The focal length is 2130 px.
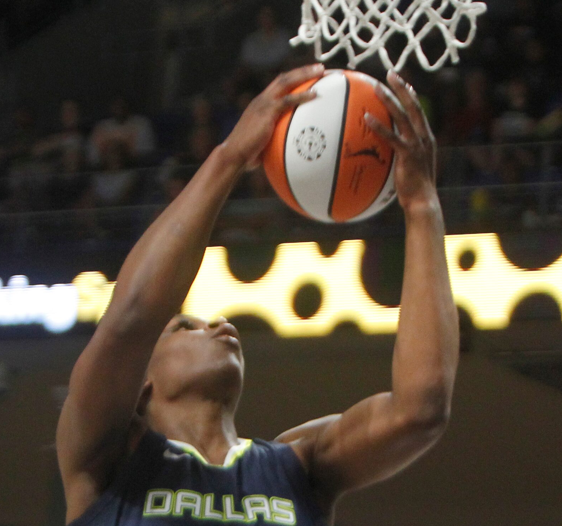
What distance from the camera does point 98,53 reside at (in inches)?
658

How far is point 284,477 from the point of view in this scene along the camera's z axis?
4152 millimetres

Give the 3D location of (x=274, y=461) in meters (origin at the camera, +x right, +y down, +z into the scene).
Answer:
(-0.01, 0.39, 4.21)

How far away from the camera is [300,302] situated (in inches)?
399

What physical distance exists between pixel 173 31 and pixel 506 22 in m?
3.19

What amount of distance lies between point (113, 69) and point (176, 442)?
12218 millimetres

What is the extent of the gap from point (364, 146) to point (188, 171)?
7.86m

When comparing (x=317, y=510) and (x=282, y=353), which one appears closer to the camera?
(x=317, y=510)

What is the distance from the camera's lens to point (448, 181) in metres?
11.0

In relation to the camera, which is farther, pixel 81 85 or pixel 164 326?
pixel 81 85

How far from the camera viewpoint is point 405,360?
3873mm

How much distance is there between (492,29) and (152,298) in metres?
10.3

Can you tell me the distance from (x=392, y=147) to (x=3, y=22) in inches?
553

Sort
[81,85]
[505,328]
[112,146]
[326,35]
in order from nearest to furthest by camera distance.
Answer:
1. [326,35]
2. [505,328]
3. [112,146]
4. [81,85]

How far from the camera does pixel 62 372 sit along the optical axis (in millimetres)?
11402

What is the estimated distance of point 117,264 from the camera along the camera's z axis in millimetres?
10933

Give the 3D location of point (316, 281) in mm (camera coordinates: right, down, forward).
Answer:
(169, 88, 10110)

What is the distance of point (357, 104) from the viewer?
4114 millimetres

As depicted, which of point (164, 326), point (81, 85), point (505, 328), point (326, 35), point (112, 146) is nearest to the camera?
point (164, 326)

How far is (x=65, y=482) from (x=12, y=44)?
14.0 meters

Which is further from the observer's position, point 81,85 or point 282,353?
point 81,85

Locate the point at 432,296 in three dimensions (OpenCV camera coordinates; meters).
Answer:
(0.28, 0.06, 3.87)

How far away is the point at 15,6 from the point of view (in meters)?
17.8
